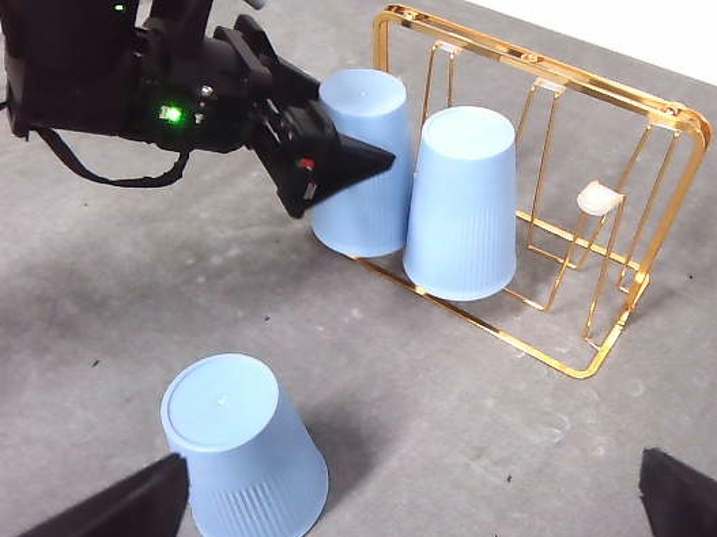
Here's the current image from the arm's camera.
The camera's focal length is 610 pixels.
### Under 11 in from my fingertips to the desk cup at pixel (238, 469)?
Yes.

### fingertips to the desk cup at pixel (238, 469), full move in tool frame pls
3.3 in left, 3.9 in down, 5.7 in forward.

